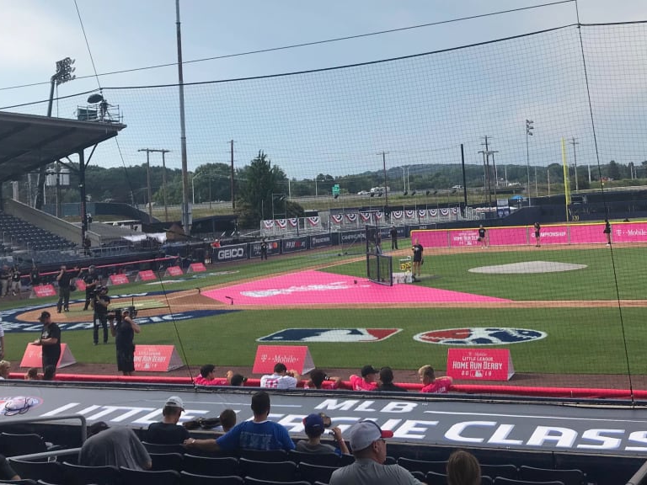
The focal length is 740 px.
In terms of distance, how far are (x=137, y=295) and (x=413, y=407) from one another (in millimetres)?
24997

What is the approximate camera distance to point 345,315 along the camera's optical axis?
77.6ft

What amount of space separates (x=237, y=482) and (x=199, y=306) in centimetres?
2227

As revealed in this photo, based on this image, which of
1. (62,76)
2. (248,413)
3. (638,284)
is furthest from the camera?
(62,76)

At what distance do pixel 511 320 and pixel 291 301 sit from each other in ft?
32.0

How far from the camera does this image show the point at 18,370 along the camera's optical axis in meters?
17.8

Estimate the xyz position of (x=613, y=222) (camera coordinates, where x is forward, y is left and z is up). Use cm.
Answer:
(4683, -1829, 125)

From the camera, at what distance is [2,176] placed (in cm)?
4734

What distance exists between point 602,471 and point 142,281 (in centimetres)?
3482

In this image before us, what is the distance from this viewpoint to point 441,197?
3830cm

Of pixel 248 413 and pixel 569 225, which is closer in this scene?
pixel 248 413

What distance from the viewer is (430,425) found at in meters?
8.52

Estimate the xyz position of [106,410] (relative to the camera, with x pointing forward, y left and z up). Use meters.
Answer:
(10.23, 3.01, -2.33)

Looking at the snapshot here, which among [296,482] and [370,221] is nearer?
[296,482]

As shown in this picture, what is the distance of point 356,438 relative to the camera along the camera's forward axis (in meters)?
4.82

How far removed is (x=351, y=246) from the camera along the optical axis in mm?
54781

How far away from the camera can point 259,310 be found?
25708 mm

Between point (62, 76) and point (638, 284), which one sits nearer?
point (638, 284)

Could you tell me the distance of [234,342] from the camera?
64.2 feet

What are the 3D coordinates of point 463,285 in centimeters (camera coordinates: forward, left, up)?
(2951, -559, -170)

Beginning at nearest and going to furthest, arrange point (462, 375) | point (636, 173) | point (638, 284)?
point (462, 375)
point (636, 173)
point (638, 284)

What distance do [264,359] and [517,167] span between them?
23.3 feet

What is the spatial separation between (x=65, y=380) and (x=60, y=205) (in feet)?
154
